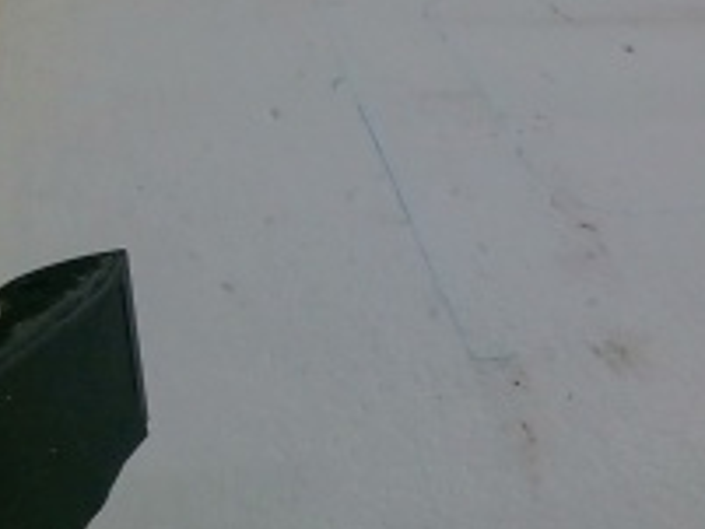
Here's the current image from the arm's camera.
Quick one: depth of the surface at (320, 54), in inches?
12.8 inches
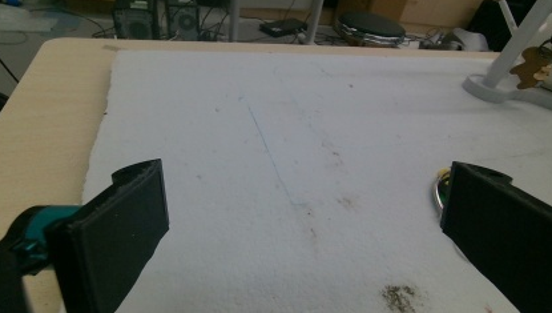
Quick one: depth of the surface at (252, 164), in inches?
9.4 inches
